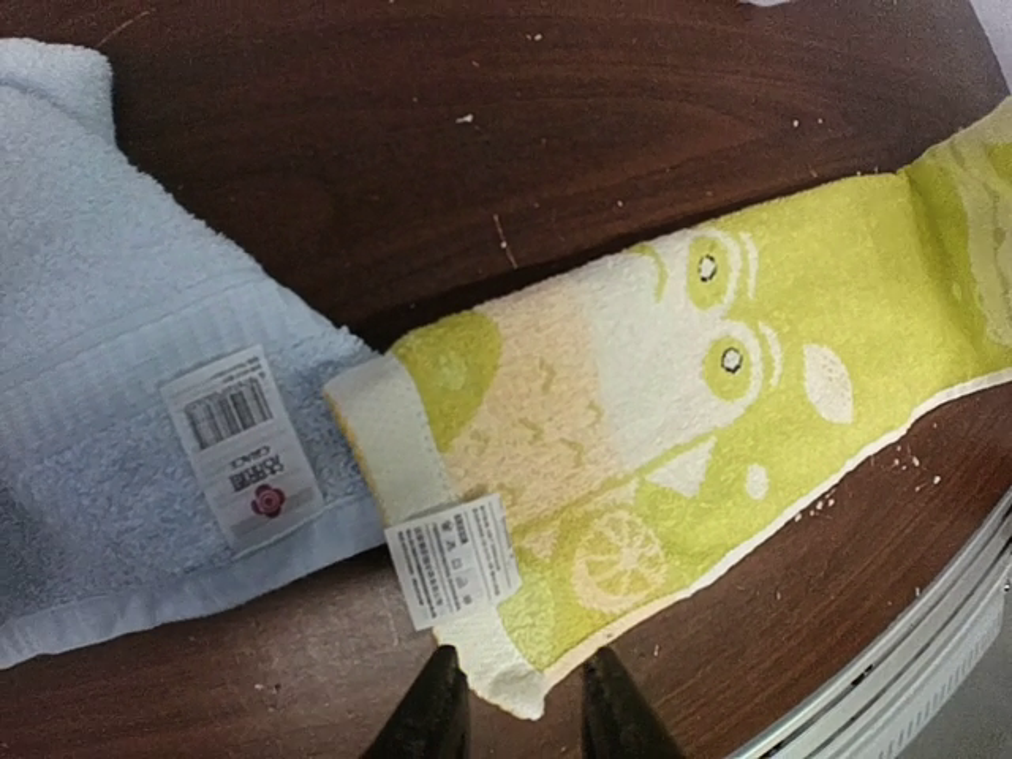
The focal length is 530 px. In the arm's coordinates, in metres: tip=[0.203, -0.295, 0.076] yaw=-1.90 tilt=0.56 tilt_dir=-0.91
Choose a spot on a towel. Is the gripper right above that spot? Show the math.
Towel: at (124, 296)
Where the gripper would land: (469, 596)
Offset right in the picture ≈ -0.092 m
Offset up in the picture ≈ 0.077 m
Picture right, in the arm's axes = (cos(yaw), sin(yaw)) = (cos(-1.90), sin(-1.90)) = (-0.323, -0.946)
Picture up, in the arm's axes = (-sin(yaw), cos(yaw)) = (0.946, -0.323)
Move = offset right × picture right + offset up × picture up = -0.092 × (-0.323, -0.946) + 0.077 × (0.946, -0.323) = (0.103, 0.062) m
New position = tip + move = (0.203, -0.295) + (0.103, 0.062) = (0.306, -0.233) m
Distance to move = √(0.103² + 0.062²) = 0.120 m
Lined up (within 0.02 m)? 0.120 ≥ 0.02, so no
